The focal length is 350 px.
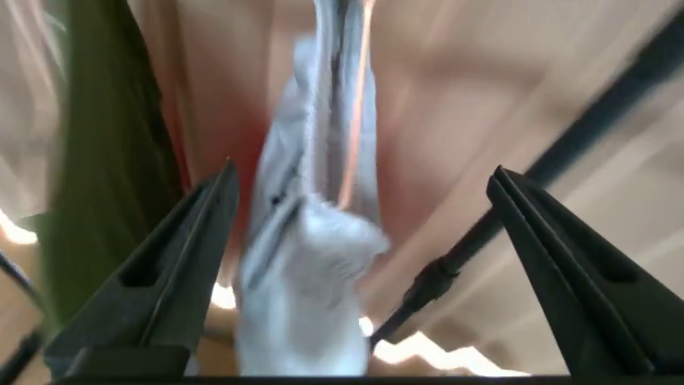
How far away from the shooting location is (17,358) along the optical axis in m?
0.863

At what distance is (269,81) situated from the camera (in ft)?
1.543

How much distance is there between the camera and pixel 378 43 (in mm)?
429

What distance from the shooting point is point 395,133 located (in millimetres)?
525

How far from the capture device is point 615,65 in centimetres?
41.7
